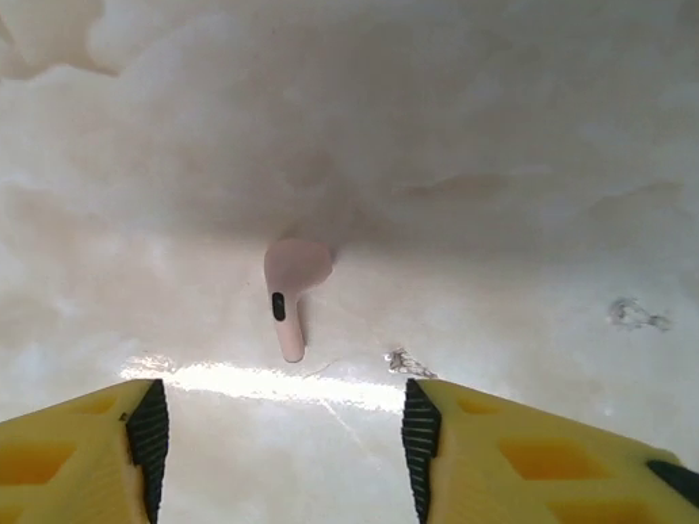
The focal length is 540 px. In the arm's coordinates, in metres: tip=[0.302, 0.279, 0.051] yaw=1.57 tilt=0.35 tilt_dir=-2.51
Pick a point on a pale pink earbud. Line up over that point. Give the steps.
Pale pink earbud: pixel (290, 287)
Spot straight below the gripper: (323, 313)
Offset right in the image ~ -0.008 m
Offset up in the image ~ 0.008 m
Image right, in the arm's axes = (cos(yaw), sin(yaw)) = (cos(1.57), sin(1.57)) = (0.001, 1.000)
Image up, in the arm's axes = (-sin(yaw), cos(yaw)) = (-1.000, 0.001)
Move = offset right * image right + offset up * image up = -0.008 * (0.001, 1.000) + 0.008 * (-1.000, 0.001) = (-0.008, -0.008) m
Target = tip + move = (0.302, 0.279) + (-0.008, -0.008) = (0.294, 0.271) m
Length of the move = sqrt((-0.008)**2 + (-0.008)**2) = 0.011 m
Lined up before the move (within 0.02 m)? 0.011 < 0.02, so yes
